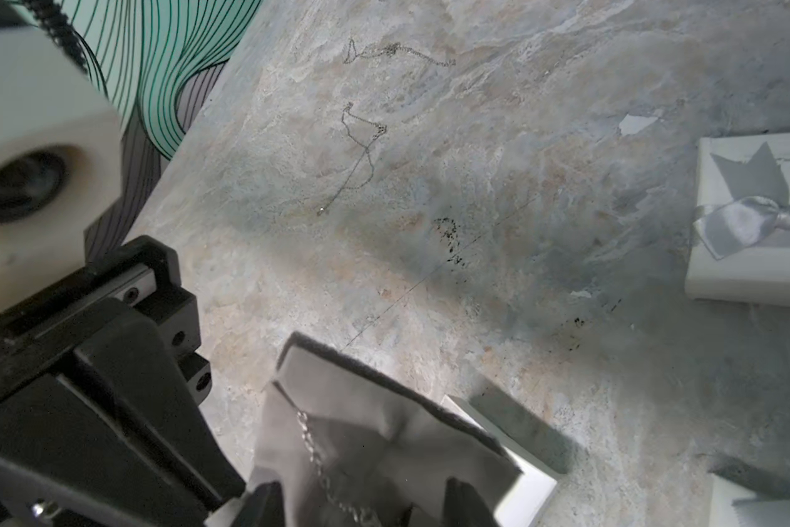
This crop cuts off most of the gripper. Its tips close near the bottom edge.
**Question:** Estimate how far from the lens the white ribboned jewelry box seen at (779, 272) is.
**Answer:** 0.197m.

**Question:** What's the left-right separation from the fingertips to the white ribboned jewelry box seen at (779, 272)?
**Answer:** Right by 0.197m.

